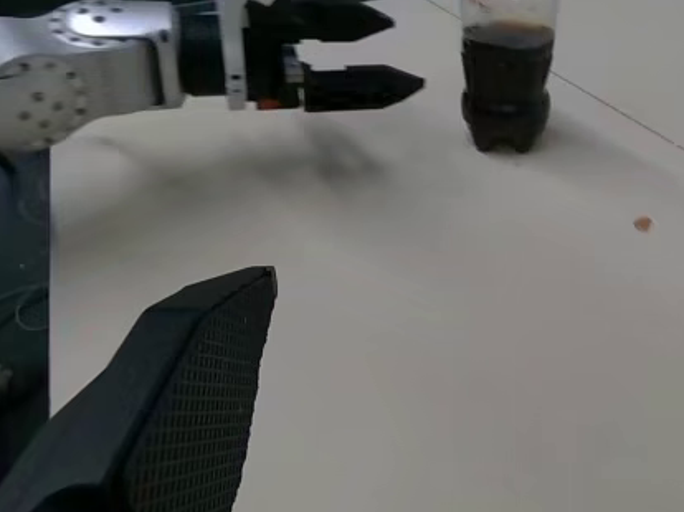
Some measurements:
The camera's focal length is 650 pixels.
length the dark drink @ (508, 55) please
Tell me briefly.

About 82mm, I think.

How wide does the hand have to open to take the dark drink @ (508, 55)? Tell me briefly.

Somewhere near 50mm.

